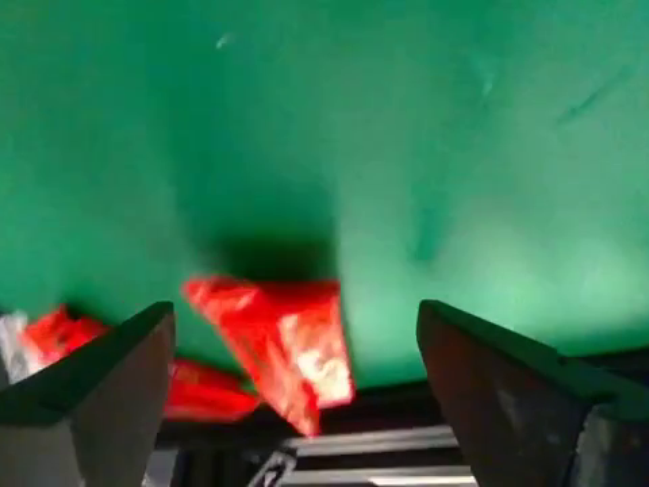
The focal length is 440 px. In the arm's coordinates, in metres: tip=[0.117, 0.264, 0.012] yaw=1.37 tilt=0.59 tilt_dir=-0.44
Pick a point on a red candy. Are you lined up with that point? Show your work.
Red candy: at (275, 332)
Going straight down, the gripper lands at: (303, 319)
Gap right in the picture: about -0.007 m
Gap up in the picture: about 0.004 m
Picture right, in the arm's axes = (cos(yaw), sin(yaw)) = (cos(1.37), sin(1.37)) = (0.199, 0.980)
Picture up, in the arm's axes = (-sin(yaw), cos(yaw)) = (-0.980, 0.199)
Move = gap right * picture right + gap up * picture up = -0.007 * (0.199, 0.980) + 0.004 * (-0.980, 0.199) = (-0.005, -0.006) m
Goal = tip + move = (0.117, 0.264) + (-0.005, -0.006) = (0.112, 0.258) m
Distance to move = sqrt((-0.005)^2 + (-0.006)^2) = 0.008 m
Lined up (within 0.02 m)? 0.008 < 0.02, so yes
